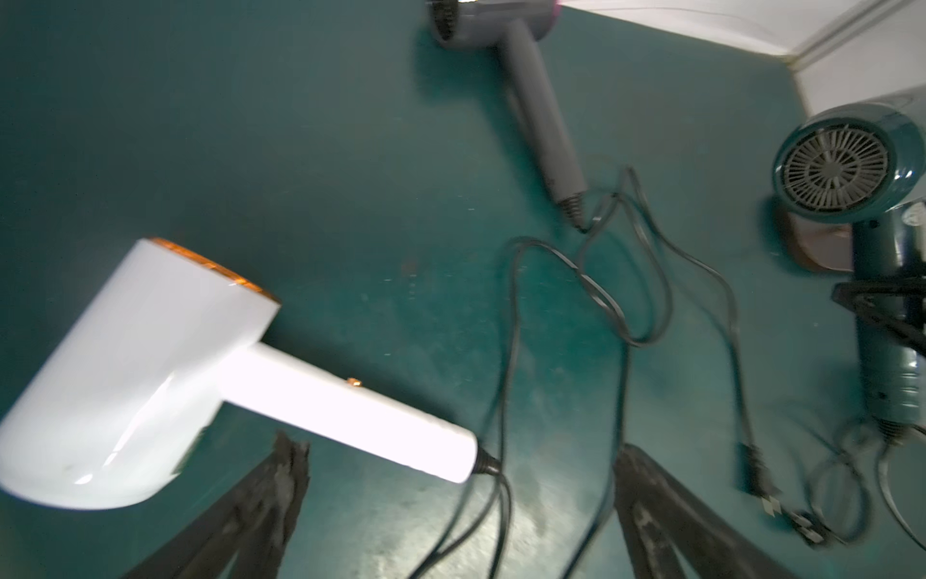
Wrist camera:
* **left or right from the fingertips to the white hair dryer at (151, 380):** left
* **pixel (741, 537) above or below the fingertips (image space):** below
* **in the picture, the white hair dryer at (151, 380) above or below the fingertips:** above
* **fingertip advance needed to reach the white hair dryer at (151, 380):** 51 mm
